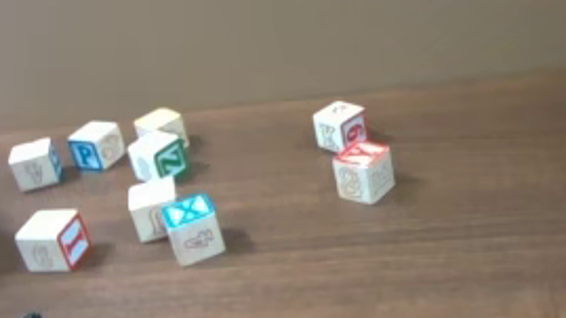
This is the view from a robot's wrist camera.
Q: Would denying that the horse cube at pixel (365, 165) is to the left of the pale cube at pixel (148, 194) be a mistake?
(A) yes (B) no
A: B
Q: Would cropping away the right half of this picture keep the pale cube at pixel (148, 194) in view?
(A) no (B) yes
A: B
